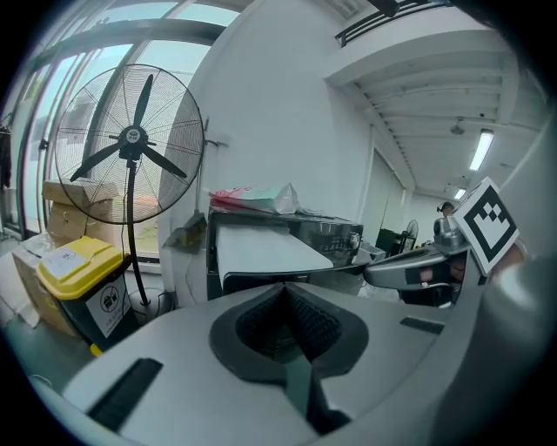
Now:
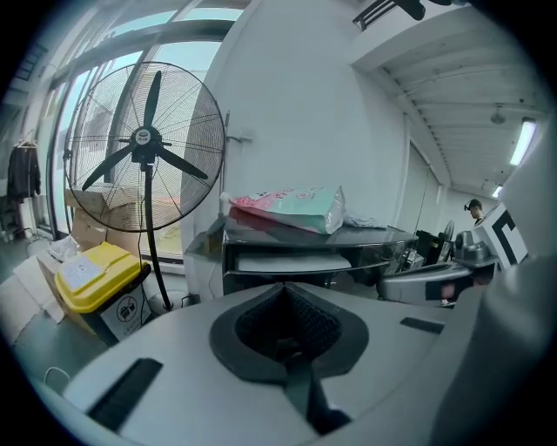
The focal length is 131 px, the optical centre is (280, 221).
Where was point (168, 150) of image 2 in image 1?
[153, 149]
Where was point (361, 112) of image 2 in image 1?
[329, 123]
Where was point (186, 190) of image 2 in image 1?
[165, 188]
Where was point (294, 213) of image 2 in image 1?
[255, 199]
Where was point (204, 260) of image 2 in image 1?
[181, 253]
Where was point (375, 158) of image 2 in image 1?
[339, 163]
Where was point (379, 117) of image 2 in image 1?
[346, 127]
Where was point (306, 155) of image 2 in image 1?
[276, 160]
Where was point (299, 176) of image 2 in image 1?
[269, 178]
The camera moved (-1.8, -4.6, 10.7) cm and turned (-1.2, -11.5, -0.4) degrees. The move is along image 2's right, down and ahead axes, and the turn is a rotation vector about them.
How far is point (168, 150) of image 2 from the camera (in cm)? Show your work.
Match in image 1: (153, 149)
Lens distortion: too large to triangulate
Estimated depth ≈ 43.8 cm
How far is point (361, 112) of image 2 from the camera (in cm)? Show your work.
Match in image 1: (329, 123)
Lens distortion: too large to triangulate
Estimated depth ≈ 91.6 cm
